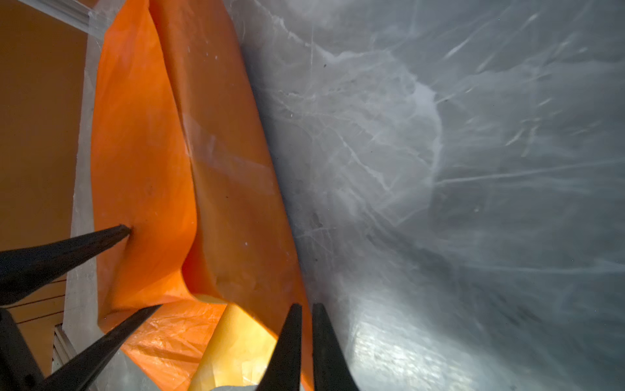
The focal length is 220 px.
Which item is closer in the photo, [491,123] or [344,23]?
[491,123]

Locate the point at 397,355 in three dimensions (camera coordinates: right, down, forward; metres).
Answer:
(0.050, 0.084, 0.118)

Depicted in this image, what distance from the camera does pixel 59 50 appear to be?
52.3cm

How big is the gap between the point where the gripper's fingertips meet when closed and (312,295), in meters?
0.057

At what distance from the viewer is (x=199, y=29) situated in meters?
0.138

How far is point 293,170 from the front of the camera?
0.164 metres

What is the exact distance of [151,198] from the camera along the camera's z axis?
0.124 m

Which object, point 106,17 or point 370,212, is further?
point 106,17

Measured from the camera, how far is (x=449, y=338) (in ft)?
0.349

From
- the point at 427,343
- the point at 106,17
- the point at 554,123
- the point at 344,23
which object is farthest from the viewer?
the point at 106,17

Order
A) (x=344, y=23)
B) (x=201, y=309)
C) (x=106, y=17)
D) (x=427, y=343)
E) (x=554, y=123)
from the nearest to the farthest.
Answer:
(x=554, y=123) → (x=427, y=343) → (x=344, y=23) → (x=201, y=309) → (x=106, y=17)

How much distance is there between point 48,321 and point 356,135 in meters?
0.833

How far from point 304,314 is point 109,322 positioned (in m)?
0.122

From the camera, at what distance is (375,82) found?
13.4 cm

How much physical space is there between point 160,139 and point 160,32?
58mm

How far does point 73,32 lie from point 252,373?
0.822 metres

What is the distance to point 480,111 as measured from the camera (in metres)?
0.105

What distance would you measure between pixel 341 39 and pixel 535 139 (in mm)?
119

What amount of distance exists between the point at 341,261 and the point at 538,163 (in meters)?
0.104

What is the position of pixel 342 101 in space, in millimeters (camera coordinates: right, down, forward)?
(24, -54, 145)

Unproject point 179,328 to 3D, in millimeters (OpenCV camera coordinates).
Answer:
(-97, 100, 168)

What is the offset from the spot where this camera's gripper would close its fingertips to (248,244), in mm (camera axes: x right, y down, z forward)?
(-28, -24, 17)

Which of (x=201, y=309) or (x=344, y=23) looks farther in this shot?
(x=201, y=309)

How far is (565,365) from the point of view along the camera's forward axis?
86 mm

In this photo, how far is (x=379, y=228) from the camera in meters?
0.128

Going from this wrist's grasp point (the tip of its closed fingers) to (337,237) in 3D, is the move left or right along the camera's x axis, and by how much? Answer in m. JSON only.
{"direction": "right", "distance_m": 0.021}

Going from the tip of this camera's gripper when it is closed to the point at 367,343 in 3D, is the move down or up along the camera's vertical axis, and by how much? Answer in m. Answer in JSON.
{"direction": "down", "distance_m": 0.034}
